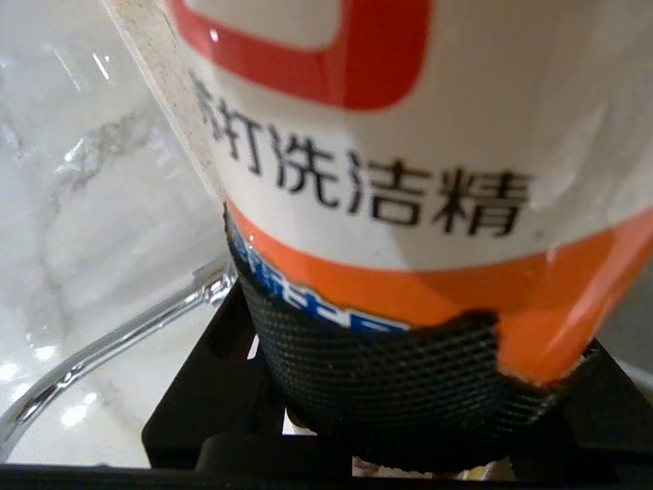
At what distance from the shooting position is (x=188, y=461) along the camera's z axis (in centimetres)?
7.2

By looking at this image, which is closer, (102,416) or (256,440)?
(256,440)

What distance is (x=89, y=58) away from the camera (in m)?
0.404

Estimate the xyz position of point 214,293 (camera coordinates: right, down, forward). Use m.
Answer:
(-0.111, 0.049, 0.445)

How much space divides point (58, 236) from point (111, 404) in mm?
214

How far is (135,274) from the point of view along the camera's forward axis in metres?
0.477

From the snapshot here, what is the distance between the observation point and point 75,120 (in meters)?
0.417

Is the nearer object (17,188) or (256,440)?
(256,440)

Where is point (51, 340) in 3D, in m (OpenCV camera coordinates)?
(-0.293, 0.102, 0.479)

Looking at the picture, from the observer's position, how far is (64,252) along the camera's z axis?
1.487 feet

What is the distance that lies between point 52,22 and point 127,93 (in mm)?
78

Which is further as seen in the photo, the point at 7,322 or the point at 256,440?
the point at 7,322

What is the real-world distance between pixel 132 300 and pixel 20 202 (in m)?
0.140

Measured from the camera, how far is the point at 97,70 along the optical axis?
408 mm

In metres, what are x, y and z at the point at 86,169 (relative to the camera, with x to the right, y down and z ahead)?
(-0.230, -0.072, 0.434)

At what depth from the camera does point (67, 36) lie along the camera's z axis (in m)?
0.397

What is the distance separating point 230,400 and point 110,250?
437 millimetres

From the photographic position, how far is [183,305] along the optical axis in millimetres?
438

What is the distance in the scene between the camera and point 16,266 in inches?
17.52

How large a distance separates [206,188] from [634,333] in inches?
19.05

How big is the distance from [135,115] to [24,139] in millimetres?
99
